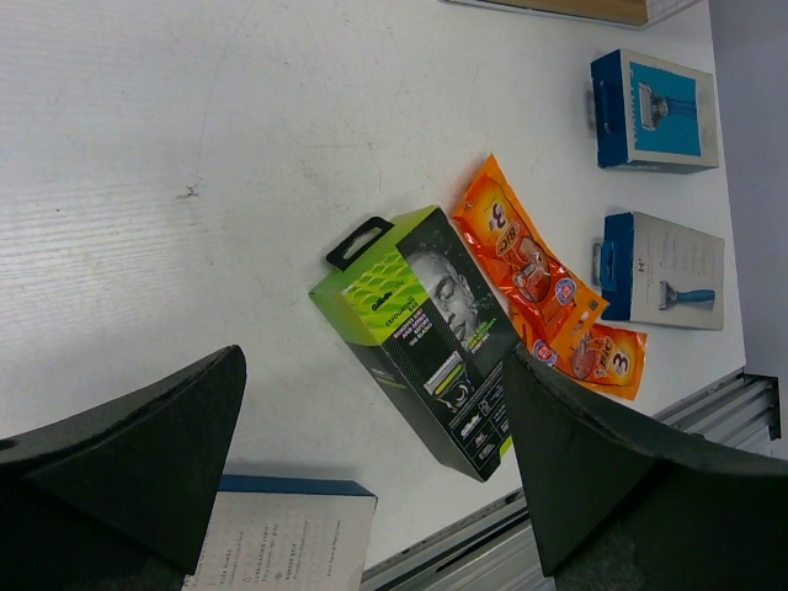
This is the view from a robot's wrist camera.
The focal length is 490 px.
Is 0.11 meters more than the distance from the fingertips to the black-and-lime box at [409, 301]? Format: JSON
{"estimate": false}
